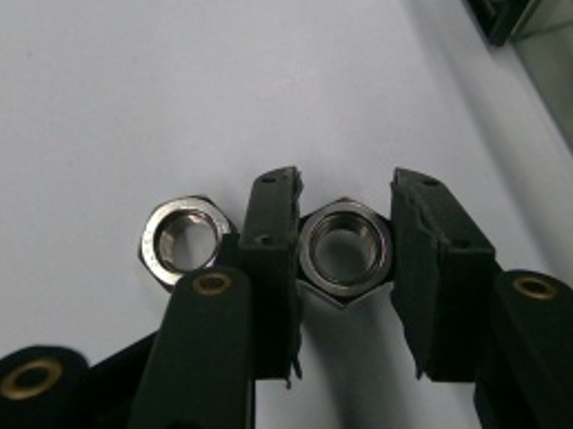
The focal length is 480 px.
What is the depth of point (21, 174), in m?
0.12
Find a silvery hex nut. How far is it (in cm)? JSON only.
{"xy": [181, 212], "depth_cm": 11.4}
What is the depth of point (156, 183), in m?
0.12
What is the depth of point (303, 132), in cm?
12.7
